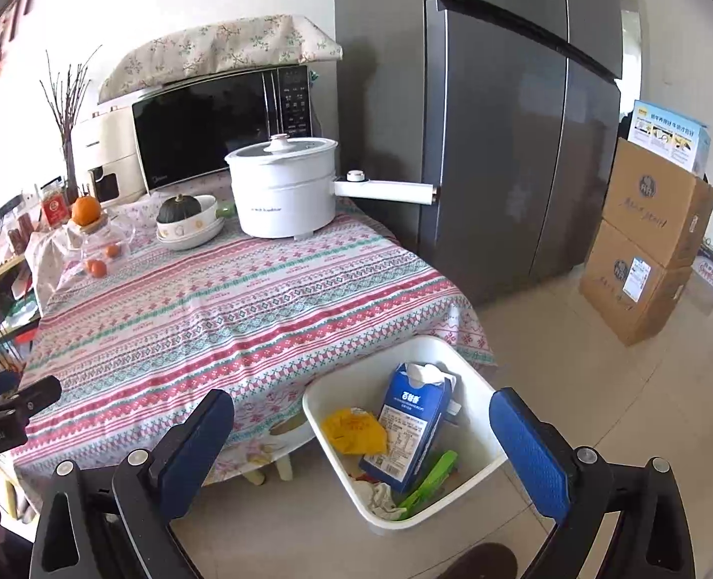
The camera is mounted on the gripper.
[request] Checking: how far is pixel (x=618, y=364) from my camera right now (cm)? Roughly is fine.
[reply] 66
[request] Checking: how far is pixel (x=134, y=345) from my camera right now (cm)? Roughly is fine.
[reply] 37
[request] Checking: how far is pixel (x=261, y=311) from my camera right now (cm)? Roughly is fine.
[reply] 43
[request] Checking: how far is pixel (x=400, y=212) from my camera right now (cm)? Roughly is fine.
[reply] 77
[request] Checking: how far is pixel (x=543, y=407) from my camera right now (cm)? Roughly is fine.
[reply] 60
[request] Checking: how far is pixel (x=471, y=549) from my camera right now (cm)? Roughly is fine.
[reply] 37
